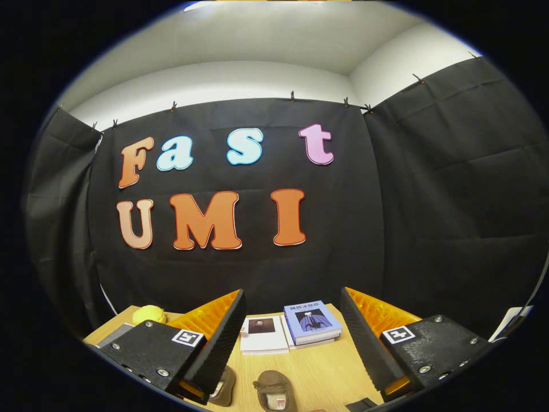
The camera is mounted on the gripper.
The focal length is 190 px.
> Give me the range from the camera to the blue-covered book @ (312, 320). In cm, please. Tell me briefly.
Roughly 50.8 centimetres from the viewpoint.
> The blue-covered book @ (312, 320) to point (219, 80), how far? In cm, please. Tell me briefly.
Around 198.3 centimetres, point to point.
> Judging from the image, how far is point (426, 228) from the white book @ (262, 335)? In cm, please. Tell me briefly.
Approximately 87.2 centimetres.
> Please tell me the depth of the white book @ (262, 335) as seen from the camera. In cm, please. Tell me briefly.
About 52.2 centimetres.
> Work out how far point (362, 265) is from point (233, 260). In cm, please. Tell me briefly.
~66.7 centimetres
